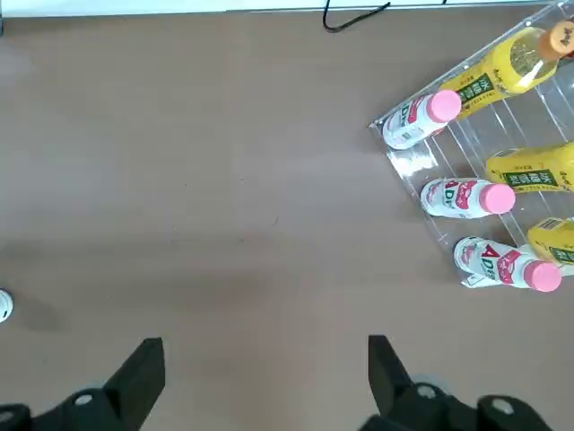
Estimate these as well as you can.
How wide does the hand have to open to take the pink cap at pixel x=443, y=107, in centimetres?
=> ~4.2 centimetres
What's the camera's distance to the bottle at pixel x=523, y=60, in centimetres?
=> ~36.4 centimetres
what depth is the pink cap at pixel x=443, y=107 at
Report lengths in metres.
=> ~0.438 metres
